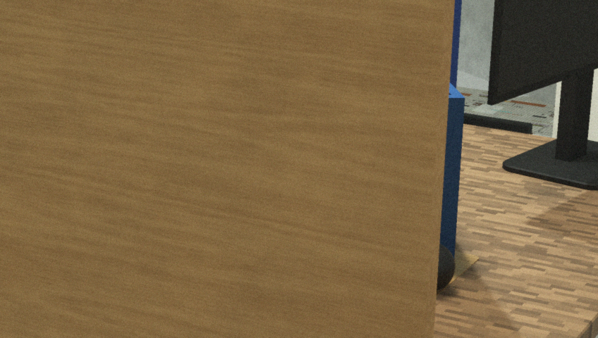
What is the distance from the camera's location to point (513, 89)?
75.29 inches

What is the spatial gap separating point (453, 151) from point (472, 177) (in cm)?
45.1

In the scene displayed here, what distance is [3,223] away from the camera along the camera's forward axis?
1.219 m

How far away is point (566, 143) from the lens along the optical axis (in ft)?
6.960

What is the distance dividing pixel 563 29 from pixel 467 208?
297mm

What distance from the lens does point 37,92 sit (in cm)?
116.6

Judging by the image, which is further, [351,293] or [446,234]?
[446,234]

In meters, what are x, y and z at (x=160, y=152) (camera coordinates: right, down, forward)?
(-0.110, -0.013, 1.122)

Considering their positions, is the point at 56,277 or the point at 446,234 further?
the point at 446,234

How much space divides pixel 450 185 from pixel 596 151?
2.036ft

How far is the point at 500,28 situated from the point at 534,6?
0.295ft

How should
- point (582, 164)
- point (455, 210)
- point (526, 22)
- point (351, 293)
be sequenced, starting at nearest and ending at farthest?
point (351, 293) → point (455, 210) → point (526, 22) → point (582, 164)

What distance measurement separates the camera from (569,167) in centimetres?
209.5

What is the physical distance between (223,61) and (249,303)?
0.195 m

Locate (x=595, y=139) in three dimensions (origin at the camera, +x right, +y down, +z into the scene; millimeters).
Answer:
(632, -64, 3002)

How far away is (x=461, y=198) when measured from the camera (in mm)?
1969

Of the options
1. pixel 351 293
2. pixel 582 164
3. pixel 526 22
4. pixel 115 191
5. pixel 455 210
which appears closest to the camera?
pixel 351 293

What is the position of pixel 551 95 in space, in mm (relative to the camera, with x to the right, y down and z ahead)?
(1110, -323, 6178)

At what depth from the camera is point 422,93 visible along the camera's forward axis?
1002mm

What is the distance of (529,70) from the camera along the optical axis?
193.9 centimetres

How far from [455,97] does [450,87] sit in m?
0.048

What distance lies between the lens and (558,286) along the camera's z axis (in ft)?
5.446
